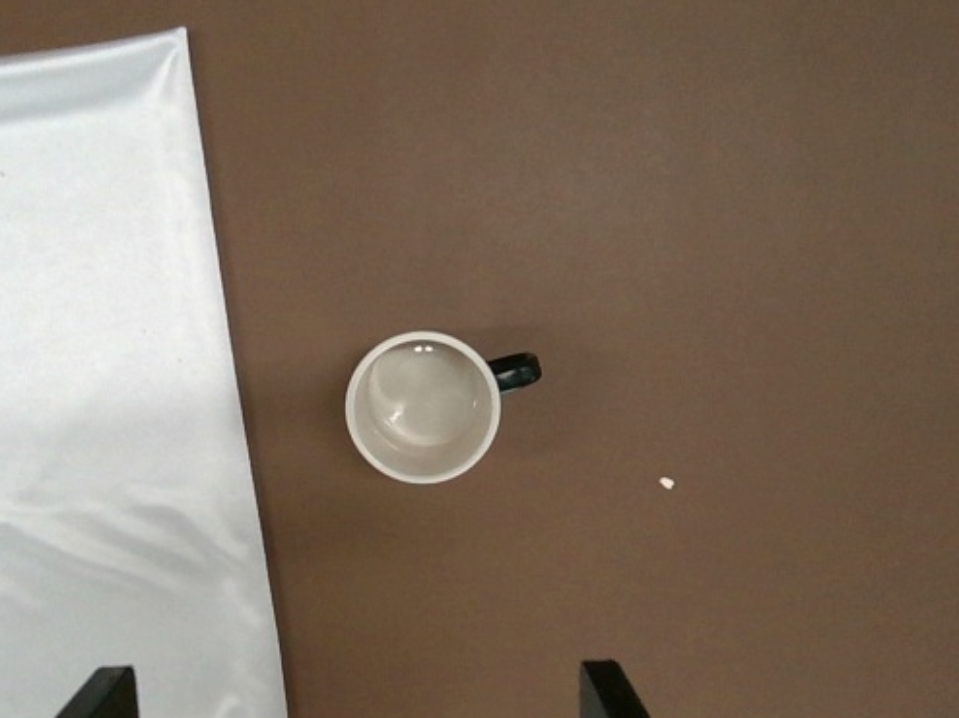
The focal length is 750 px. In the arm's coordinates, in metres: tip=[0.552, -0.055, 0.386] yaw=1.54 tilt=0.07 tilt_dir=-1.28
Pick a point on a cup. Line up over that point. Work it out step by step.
Cup: at (426, 392)
Where the gripper would land: (426, 409)
Error right in the image ≈ 0.001 m
Error up in the image ≈ 0.012 m
Image right, in the arm's axes = (cos(yaw), sin(yaw)) = (cos(1.54), sin(1.54)) = (0.031, 1.000)
Image up, in the arm's axes = (-sin(yaw), cos(yaw)) = (-1.000, 0.031)
Move = error right × image right + error up × image up = 0.001 × (0.031, 1.000) + 0.012 × (-1.000, 0.031) = (-0.012, 0.001) m
New position = tip + move = (0.552, -0.055) + (-0.012, 0.001) = (0.540, -0.054) m
Length of the move = √((-0.012)² + 0.001²) = 0.012 m
Already lined up (within 0.02 m)? 0.012 < 0.02, so yes
